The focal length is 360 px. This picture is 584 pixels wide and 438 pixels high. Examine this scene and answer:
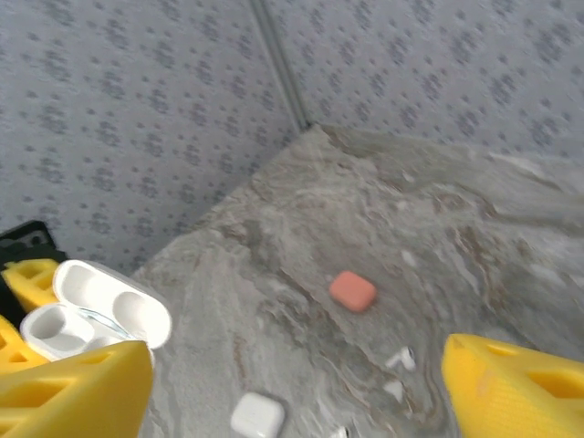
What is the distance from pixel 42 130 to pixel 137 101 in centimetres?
16.8

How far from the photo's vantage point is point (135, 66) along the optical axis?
65.7 centimetres

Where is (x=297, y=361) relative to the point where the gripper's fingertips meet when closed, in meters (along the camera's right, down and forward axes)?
(0.004, 0.140, 0.344)

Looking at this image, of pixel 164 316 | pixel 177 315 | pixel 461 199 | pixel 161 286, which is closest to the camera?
pixel 164 316

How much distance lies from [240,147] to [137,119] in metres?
0.244

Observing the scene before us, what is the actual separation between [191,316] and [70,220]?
313 mm

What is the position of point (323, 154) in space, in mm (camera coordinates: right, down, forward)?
(65, -140, 772)

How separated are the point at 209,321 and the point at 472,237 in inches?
15.54

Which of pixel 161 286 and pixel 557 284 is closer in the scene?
pixel 557 284

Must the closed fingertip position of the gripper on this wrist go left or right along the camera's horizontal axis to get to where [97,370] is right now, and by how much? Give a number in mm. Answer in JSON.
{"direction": "left", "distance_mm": 42}

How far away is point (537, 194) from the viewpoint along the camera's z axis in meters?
0.490

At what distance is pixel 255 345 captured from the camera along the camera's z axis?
1.563 ft

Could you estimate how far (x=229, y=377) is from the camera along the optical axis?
1.492ft

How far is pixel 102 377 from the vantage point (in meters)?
0.072

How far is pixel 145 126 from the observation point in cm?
70.0

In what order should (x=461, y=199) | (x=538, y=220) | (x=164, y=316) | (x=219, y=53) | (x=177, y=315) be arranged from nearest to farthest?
(x=164, y=316)
(x=538, y=220)
(x=461, y=199)
(x=177, y=315)
(x=219, y=53)

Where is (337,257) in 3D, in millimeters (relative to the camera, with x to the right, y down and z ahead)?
(66, 58, 539)

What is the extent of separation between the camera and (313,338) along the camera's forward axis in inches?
17.80

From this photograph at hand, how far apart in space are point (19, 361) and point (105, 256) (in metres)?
0.637

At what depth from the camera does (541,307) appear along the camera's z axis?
380mm

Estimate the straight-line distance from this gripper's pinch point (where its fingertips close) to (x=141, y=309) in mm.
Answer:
88

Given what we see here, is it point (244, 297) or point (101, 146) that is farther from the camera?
point (101, 146)

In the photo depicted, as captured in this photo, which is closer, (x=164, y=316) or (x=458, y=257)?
(x=164, y=316)

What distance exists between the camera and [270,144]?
0.911 m

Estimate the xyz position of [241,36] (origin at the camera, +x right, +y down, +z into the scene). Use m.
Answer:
(-0.113, -0.400, 0.773)

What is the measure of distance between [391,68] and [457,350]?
2.156 feet

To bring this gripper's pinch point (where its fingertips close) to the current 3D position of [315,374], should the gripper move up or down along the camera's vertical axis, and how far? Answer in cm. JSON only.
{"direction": "down", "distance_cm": 14.7}
